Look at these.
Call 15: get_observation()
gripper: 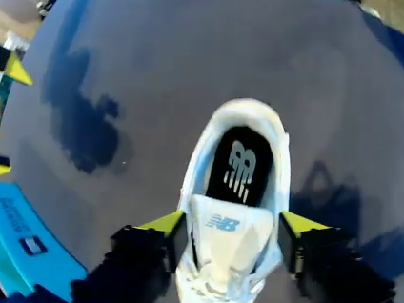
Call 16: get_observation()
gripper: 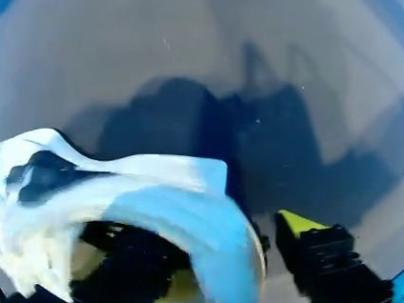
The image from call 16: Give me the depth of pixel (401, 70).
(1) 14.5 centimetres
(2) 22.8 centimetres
1
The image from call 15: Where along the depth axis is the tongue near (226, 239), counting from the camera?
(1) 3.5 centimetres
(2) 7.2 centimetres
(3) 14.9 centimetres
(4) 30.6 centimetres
3
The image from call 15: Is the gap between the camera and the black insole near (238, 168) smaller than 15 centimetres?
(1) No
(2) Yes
1
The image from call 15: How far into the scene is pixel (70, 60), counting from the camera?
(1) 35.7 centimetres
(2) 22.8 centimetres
1
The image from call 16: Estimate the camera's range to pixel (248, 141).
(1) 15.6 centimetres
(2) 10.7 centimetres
1
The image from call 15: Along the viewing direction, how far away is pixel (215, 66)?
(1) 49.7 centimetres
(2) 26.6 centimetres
2
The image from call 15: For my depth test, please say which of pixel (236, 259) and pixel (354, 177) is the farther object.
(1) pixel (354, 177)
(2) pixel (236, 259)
1
